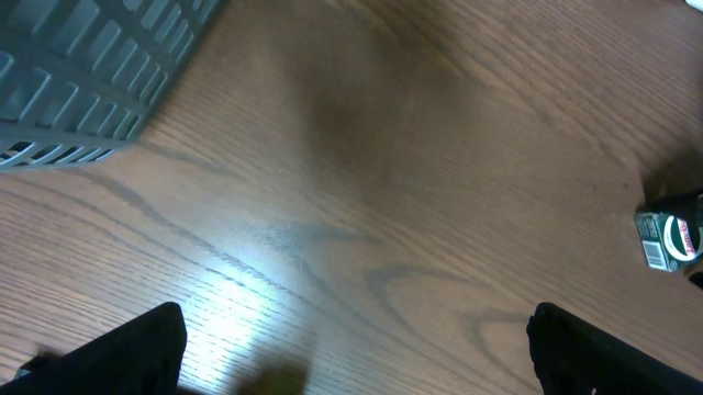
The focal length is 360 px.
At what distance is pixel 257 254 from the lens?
326 mm

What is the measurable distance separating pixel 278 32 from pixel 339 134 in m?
0.11

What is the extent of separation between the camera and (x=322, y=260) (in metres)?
0.34

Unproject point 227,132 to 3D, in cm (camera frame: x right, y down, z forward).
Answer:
(-11.4, -5.9, 32.1)

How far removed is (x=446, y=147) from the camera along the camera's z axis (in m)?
0.35

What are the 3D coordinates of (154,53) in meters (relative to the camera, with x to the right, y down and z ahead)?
(-0.129, -0.093, 0.227)

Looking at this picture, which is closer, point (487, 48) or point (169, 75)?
point (169, 75)

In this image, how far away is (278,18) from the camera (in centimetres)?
32.6

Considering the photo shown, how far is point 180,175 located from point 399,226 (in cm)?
20.5

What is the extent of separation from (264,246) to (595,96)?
0.38 metres

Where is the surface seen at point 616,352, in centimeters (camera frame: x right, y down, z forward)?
(5.0, 2.9, 6.7)

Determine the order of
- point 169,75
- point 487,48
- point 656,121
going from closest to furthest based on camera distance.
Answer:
point 169,75 < point 487,48 < point 656,121

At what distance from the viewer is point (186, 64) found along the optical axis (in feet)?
1.03

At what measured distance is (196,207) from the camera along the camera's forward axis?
12.50 inches

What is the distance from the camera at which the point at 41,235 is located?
299 millimetres

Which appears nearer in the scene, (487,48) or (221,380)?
(221,380)

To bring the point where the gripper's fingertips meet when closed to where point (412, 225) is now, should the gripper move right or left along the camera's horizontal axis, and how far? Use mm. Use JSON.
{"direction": "right", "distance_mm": 57}

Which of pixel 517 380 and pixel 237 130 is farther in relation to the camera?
pixel 517 380

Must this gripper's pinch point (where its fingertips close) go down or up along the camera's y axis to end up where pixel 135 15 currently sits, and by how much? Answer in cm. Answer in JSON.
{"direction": "up", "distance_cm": 12.9}

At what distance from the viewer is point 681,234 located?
1.140 feet

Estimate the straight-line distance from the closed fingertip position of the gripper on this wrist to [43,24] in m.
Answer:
0.16

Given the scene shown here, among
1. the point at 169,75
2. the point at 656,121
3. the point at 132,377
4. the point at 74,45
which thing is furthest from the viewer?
the point at 656,121

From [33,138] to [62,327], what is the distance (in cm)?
21.8

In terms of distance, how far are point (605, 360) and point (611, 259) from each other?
392 millimetres

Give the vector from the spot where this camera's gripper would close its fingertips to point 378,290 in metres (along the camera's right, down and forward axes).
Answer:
(0.024, 0.055, 0.248)

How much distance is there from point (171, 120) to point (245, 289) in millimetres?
165

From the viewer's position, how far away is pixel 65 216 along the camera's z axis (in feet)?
0.99
